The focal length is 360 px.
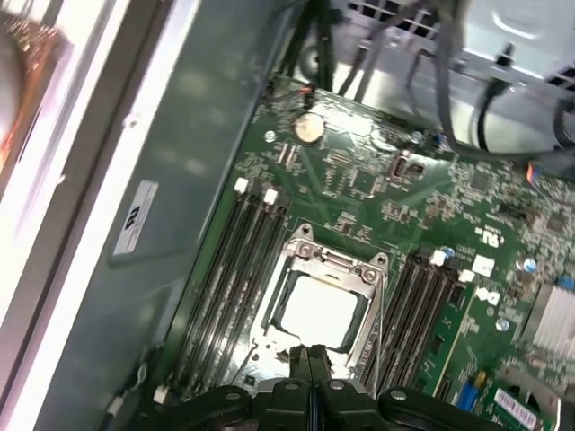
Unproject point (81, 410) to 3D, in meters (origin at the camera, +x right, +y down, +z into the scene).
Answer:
(-0.092, 0.087, 0.159)

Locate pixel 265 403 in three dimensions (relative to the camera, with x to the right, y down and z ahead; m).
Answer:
(-0.006, 0.052, 0.100)

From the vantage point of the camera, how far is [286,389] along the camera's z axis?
10.5 centimetres

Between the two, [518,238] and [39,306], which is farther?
[518,238]

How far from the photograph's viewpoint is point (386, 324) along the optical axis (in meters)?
0.241

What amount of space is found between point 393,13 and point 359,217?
0.461 ft

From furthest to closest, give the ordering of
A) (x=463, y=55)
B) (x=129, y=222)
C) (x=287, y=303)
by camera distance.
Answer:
(x=287, y=303) > (x=463, y=55) > (x=129, y=222)

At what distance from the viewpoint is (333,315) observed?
0.236 metres

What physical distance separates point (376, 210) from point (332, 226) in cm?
3.2

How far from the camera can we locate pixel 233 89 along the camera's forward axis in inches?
7.61

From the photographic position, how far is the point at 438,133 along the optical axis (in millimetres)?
240

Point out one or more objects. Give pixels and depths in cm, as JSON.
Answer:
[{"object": "cpu", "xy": [320, 310], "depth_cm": 23.6}]

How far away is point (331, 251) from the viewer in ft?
0.787

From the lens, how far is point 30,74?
0.877 ft

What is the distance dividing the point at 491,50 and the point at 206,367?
248mm

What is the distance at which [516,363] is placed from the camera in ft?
0.785

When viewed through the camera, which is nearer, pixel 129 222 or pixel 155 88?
pixel 155 88

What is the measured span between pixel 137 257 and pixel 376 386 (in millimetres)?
180
